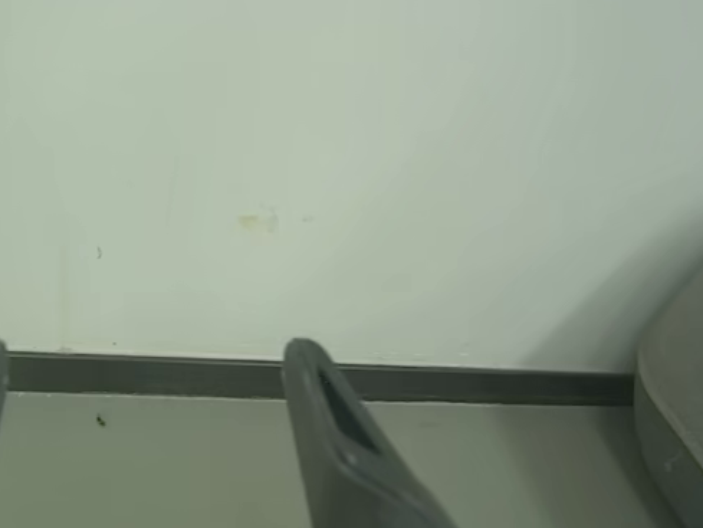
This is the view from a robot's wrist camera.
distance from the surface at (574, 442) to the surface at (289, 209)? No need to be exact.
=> 407 millimeters
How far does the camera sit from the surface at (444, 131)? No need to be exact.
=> 569 millimeters
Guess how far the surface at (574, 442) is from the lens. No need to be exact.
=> 777 millimeters
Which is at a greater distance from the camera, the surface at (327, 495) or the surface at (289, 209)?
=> The surface at (289, 209)
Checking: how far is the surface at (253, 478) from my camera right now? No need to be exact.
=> 609 millimeters
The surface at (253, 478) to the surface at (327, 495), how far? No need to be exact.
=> 550 millimeters
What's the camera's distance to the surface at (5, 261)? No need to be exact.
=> 518 millimeters
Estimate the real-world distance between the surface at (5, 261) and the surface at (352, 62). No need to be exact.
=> 302 millimeters
